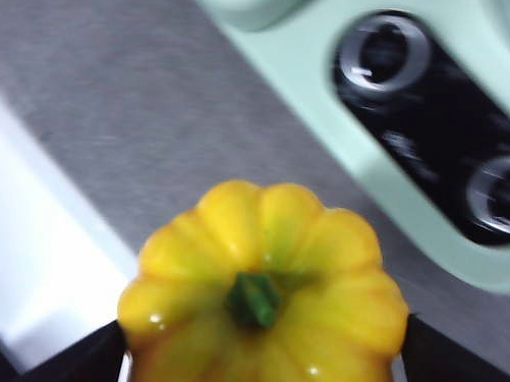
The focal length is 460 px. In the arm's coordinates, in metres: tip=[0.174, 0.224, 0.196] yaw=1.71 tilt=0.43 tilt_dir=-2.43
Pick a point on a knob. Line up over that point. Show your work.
Knob: pixel (386, 50)
Spot straight below the gripper: (265, 332)
Offset right in the picture ≈ 0.032 m
Offset up in the picture ≈ 0.106 m
Picture right, in the arm's axes = (cos(yaw), sin(yaw)) = (cos(1.71), sin(1.71)) = (-0.139, 0.990)
Picture up, in the arm's axes = (-sin(yaw), cos(yaw)) = (-0.990, -0.139)
Move = offset right · picture right + offset up · picture up = 0.032 · (-0.139, 0.990) + 0.106 · (-0.990, -0.139) = (-0.109, 0.017) m
New position = tip + move = (0.174, 0.224) + (-0.109, 0.017) = (0.065, 0.241) m
Distance to move = √((-0.109)² + 0.017²) = 0.110 m
Lined up to begin with (within 0.02 m)? 0.110 ≥ 0.02, so no
